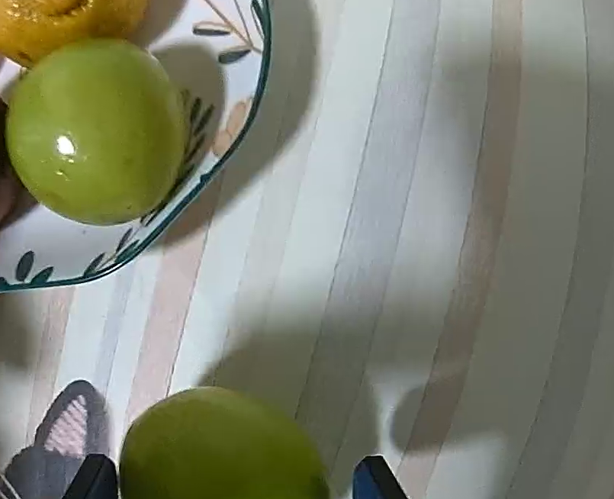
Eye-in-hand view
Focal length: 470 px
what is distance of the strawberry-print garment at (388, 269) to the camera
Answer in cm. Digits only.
Not in this picture

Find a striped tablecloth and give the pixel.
(541, 206)

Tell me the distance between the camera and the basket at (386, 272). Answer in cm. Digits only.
Not visible

